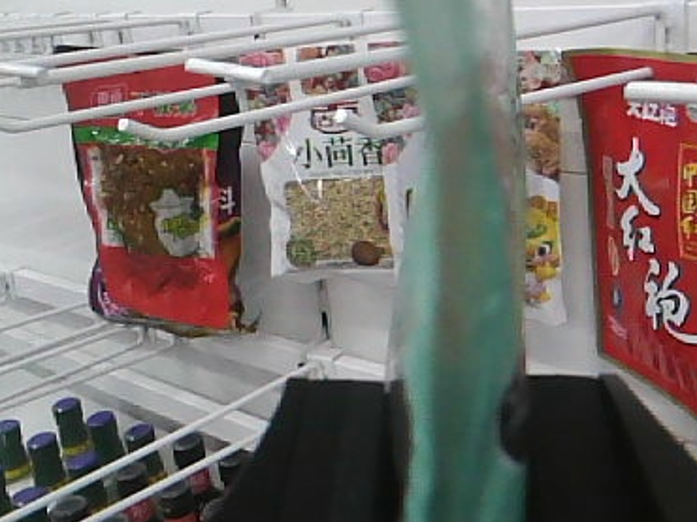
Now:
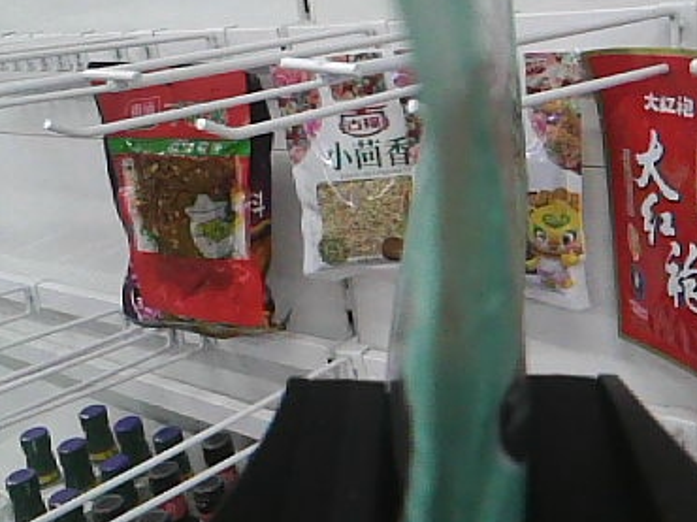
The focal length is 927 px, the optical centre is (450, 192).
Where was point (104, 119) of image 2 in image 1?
[71, 107]
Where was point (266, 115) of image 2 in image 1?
[235, 108]
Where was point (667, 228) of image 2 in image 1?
[646, 245]
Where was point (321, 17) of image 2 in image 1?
[297, 5]
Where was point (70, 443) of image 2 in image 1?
[40, 438]
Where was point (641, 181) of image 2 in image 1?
[621, 192]
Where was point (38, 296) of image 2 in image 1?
[14, 284]
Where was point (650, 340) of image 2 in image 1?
[629, 361]
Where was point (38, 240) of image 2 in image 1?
[16, 226]
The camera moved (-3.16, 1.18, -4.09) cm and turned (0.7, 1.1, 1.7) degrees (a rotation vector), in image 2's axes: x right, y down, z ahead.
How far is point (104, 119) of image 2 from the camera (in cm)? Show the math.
In image 1: (71, 107)
Lens distortion: small
Without the rotation = (71, 107) rotated by (-0.7, -1.1, -1.7) degrees = (48, 129)
Shift in x = 48 - 104 = -56 px
Pixels from centre = 48 - 450 = -402 px
Depth = (focal length * move right - pixels from centre * move ahead) / shift = (927 * (-3.16) - (-402) * (-4.09)) / (-56) = (-2929.32 - 1644.18) / (-56) = -4573.5 / (-56) = 81.7 cm
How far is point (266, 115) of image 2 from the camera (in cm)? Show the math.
In image 1: (235, 108)
Lens distortion: small
Without the rotation = (235, 108) rotated by (-0.7, -1.1, -1.7) degrees = (214, 126)
Shift in x = 214 - 266 = -52 px
Pixels from centre = 214 - 450 = -236 px
Depth = (focal length * move right - pixels from centre * move ahead) / shift = (927 * (-3.16) - (-236) * (-4.09)) / (-52) = (-2929.32 - 965.24) / (-52) = -3894.56 / (-52) = 74.9 cm
